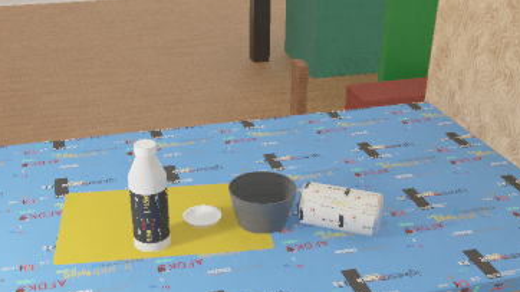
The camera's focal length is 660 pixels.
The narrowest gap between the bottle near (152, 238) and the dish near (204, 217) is 0.038 meters.
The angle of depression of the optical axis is 25 degrees.
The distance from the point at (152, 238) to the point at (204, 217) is 0.118 meters.
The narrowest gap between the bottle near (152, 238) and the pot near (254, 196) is 0.098 meters.
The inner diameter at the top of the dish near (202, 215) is 0.055 meters.
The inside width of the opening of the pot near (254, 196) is 0.103 meters.
